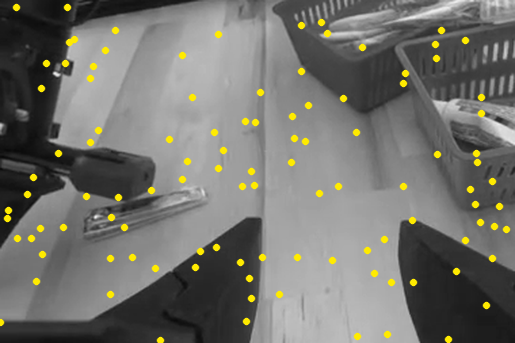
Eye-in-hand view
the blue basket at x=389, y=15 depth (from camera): 0.331 meters
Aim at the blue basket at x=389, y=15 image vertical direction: Up
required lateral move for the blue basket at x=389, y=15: Right
